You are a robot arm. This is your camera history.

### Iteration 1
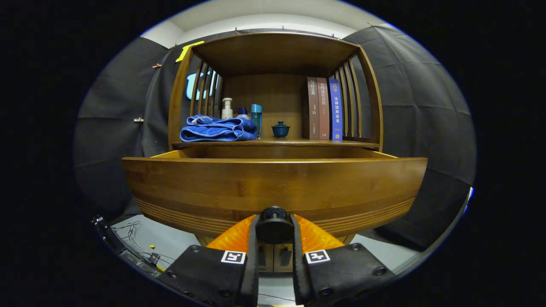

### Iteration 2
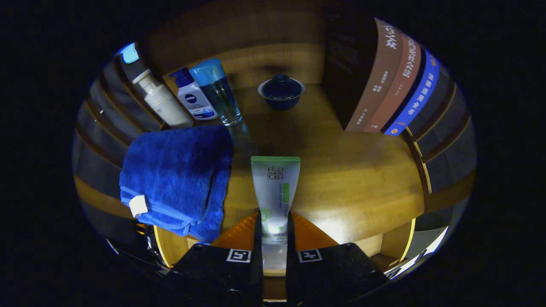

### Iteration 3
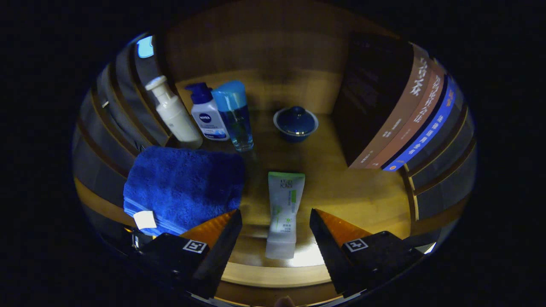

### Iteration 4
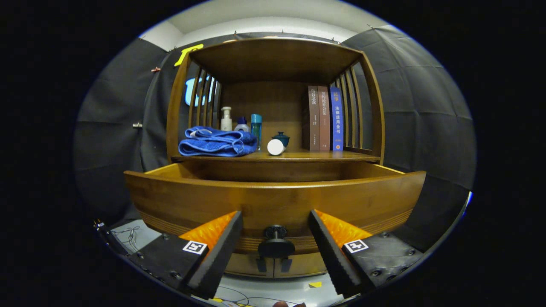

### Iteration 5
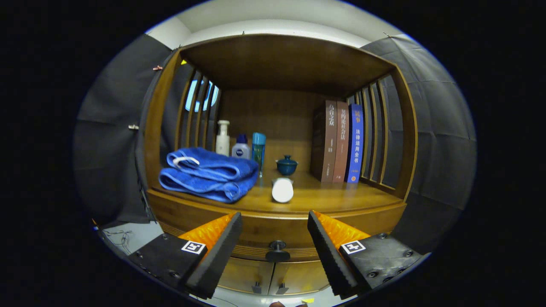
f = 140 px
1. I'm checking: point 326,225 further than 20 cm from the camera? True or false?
False
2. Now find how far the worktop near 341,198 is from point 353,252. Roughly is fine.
22 cm
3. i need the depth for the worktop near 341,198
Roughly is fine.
25 cm
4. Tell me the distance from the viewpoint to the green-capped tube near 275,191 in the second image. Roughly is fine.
12 cm
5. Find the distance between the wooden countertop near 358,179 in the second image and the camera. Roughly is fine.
17 cm
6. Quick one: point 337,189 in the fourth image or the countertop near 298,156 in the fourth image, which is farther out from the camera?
The countertop near 298,156 in the fourth image
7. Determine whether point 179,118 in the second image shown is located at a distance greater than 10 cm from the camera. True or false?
True
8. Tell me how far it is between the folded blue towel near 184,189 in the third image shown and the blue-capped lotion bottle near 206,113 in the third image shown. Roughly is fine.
15 cm
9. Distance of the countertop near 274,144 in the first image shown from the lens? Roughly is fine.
29 cm
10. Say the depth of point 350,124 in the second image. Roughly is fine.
18 cm
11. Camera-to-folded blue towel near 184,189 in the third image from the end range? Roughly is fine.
14 cm
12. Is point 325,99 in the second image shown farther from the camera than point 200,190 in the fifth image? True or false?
True
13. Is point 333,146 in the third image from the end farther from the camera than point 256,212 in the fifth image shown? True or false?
True
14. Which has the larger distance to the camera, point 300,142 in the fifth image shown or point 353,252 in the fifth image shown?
Point 300,142 in the fifth image shown
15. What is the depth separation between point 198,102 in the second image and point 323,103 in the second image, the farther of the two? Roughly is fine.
4 cm
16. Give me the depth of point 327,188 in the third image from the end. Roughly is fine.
21 cm
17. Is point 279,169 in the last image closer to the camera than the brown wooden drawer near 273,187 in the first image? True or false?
False
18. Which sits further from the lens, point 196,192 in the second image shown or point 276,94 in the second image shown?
Point 276,94 in the second image shown
